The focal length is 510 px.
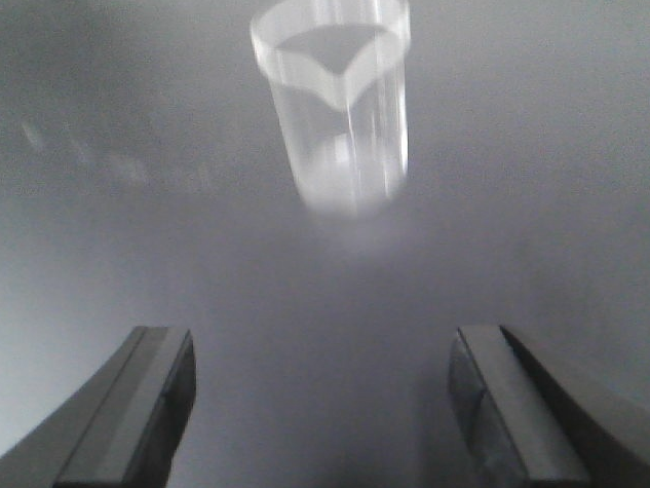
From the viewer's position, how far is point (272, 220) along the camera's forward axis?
0.24 m

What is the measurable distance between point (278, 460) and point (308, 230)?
100mm

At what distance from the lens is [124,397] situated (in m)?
0.08

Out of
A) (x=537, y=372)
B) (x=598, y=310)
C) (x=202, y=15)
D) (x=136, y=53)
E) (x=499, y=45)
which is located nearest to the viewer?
(x=537, y=372)

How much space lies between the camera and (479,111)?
0.27 m

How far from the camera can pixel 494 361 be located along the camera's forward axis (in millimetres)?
97

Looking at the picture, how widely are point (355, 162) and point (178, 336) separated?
0.528ft

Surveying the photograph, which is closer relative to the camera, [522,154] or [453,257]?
[453,257]

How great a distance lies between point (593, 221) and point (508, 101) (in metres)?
0.09

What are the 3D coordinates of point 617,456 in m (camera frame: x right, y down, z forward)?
(0.038, 0.027, 0.066)

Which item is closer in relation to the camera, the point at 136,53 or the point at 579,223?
the point at 579,223

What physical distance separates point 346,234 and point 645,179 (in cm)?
13.1

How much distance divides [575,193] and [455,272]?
6.7cm

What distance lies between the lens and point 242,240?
23.3 cm

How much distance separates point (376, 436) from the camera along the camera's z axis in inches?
6.61

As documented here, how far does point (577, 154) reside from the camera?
23.6 centimetres

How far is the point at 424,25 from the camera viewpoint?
340mm

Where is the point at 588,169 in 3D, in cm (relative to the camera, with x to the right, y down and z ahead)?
(11.9, -3.4, 22.9)

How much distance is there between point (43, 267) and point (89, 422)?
0.19m

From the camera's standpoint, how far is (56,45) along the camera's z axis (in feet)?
1.34

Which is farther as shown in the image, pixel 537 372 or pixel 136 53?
pixel 136 53

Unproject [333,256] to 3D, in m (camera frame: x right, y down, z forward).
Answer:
(0.004, 0.005, 0.220)

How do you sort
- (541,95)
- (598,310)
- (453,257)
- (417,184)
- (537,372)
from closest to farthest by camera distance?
(537,372)
(598,310)
(453,257)
(417,184)
(541,95)
